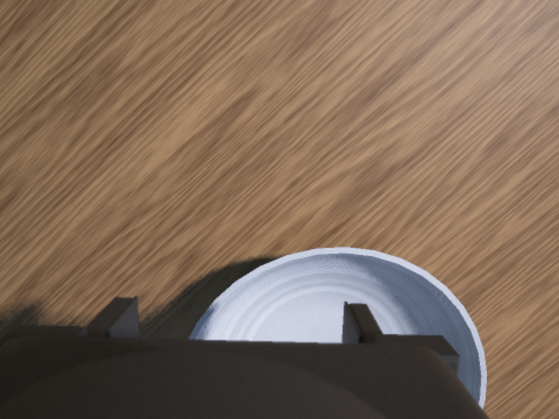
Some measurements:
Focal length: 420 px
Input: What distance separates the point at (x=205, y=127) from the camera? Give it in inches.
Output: Maybe 8.7 inches.
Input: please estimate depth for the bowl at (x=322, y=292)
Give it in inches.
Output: Maybe 9.4 inches.
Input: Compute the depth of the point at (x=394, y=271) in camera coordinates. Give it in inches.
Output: 8.5 inches or so.
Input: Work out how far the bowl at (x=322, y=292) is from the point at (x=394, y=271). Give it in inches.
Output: Roughly 1.7 inches.
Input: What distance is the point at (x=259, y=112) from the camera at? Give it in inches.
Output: Approximately 8.7 inches.
